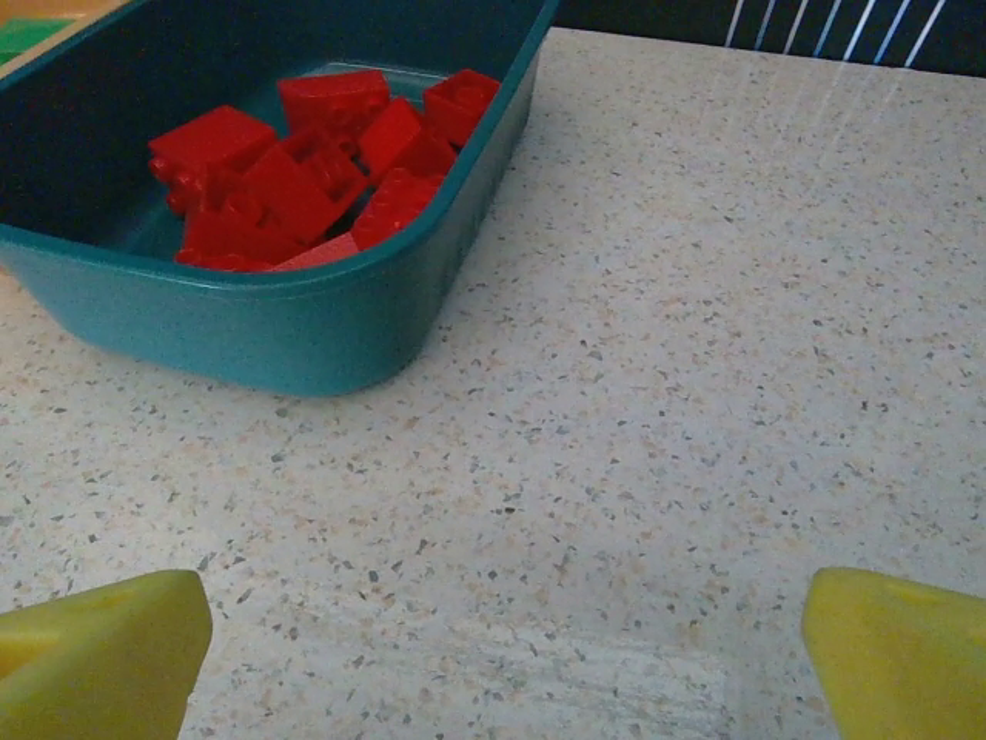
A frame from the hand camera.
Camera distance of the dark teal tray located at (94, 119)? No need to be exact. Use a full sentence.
Measured from the camera, the dark teal tray is 229 mm away.
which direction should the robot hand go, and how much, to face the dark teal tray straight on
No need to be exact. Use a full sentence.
Pointing the fingers straight at the dark teal tray calls for a shift of 156 mm to the left and 59 mm up.
